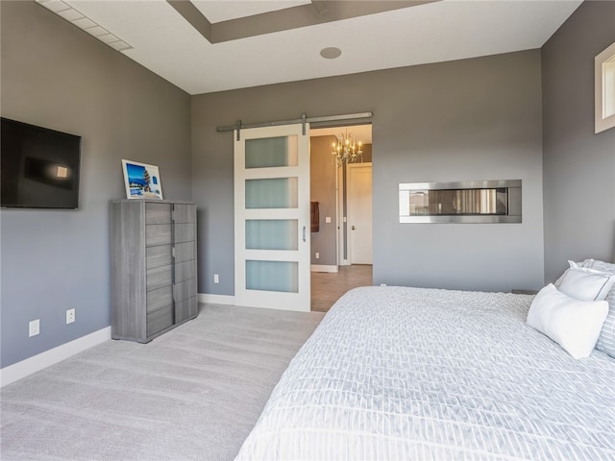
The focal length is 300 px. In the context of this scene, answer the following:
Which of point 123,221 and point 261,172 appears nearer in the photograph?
point 123,221

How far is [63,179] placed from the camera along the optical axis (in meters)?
2.42

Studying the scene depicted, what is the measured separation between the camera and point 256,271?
394cm

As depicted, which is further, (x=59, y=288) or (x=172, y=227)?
(x=172, y=227)

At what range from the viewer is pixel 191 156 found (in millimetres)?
4129

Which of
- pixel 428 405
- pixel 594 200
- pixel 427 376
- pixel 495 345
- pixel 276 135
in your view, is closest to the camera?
pixel 428 405

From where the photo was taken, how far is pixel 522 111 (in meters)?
3.01

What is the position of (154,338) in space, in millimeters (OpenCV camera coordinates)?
(-1480, 1044, 2857)

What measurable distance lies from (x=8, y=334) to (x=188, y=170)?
2579 millimetres

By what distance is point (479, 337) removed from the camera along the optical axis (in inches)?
49.9

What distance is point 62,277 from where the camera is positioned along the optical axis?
2473mm

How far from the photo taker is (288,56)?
3.08 m

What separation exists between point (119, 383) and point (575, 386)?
253 centimetres

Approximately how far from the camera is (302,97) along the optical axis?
370 cm

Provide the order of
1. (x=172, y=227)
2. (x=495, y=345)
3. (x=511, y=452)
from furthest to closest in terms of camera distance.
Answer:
1. (x=172, y=227)
2. (x=495, y=345)
3. (x=511, y=452)

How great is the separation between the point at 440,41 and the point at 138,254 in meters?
3.49

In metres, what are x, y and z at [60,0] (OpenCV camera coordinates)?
(-1.88, -1.75, 2.25)

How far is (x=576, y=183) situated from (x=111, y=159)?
416 centimetres

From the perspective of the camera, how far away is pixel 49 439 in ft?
5.14

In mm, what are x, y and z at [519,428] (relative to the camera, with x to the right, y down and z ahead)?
(529, 496, 739)

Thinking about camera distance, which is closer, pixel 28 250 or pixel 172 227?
pixel 28 250

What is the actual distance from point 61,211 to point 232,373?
1938 mm

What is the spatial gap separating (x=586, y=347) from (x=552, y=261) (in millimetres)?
2112
